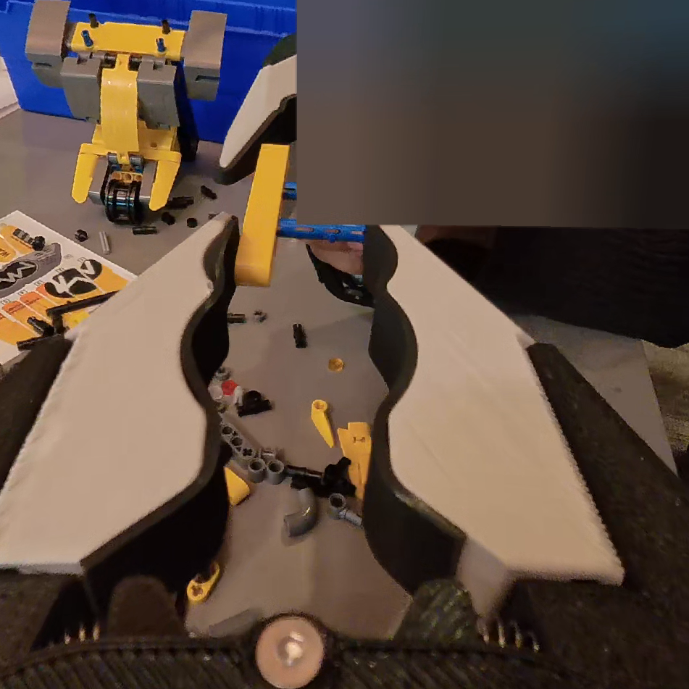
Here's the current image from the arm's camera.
In this photo, of the surface at 95,145 and the surface at 83,311, the one closer to the camera is the surface at 83,311.
Looking through the camera, the surface at 227,601 is about 22.2 centimetres away.
Comparing the surface at 447,377 with the surface at 668,253, the nearer to the camera is the surface at 447,377.
In camera coordinates, the surface at 199,272 has a depth of 10.8 centimetres.
The segment joining the surface at 95,145 and the surface at 227,601 has a length of 31.3 centimetres.
In camera coordinates, the surface at 608,308 has a depth of 34.7 centimetres.
